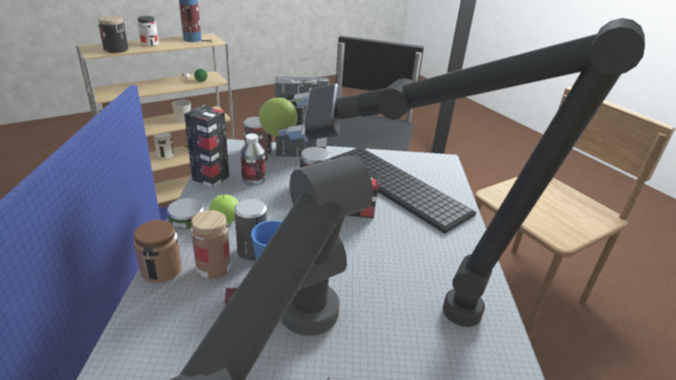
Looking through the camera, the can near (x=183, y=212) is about 43 inches away.
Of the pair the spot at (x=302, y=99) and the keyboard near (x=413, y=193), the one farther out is the keyboard near (x=413, y=193).
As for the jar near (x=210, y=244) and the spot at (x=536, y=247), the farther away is the spot at (x=536, y=247).
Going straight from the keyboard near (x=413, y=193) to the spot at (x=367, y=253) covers 11 inches.
